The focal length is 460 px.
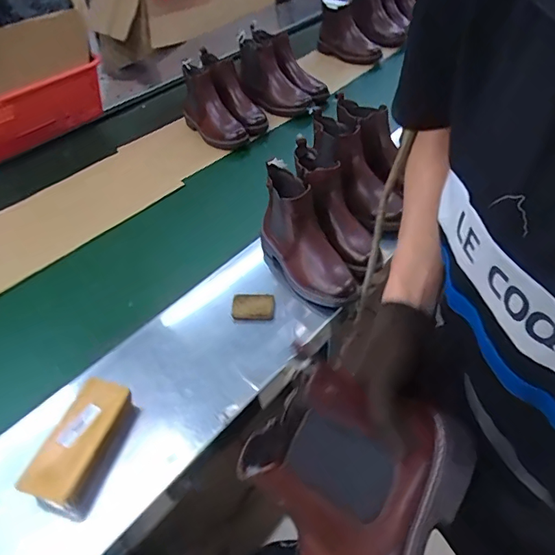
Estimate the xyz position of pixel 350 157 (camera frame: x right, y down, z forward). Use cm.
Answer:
(13.5, -22.2, 85.9)

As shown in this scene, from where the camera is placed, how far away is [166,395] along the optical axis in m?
0.680

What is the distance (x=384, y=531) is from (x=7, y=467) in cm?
50.8

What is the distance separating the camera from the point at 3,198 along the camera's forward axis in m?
1.192

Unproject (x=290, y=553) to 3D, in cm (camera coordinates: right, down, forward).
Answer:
(3.1, 67.7, 113.9)

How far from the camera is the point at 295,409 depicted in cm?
38.9

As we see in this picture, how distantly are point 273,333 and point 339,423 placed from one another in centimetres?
40.1

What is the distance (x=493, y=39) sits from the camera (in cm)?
25.3

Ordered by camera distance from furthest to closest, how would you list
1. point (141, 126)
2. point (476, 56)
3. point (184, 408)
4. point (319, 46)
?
point (319, 46) > point (141, 126) > point (184, 408) > point (476, 56)

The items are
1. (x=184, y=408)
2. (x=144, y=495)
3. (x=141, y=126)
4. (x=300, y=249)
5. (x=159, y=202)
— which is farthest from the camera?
(x=141, y=126)

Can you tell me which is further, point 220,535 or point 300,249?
point 220,535

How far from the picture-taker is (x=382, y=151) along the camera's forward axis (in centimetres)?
91.1

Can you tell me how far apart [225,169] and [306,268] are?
0.476 meters

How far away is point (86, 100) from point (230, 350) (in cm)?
85.3

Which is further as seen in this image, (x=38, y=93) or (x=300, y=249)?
(x=38, y=93)

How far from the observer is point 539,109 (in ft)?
0.743

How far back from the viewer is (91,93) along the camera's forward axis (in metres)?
1.179

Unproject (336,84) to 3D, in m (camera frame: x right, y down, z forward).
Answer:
(0.174, -0.566, 1.361)

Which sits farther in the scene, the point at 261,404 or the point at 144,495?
the point at 261,404

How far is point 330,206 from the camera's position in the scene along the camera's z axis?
79.4 centimetres

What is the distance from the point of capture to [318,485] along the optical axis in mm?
344

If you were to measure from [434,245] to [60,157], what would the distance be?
43.92 inches

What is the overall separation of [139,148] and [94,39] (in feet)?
2.115
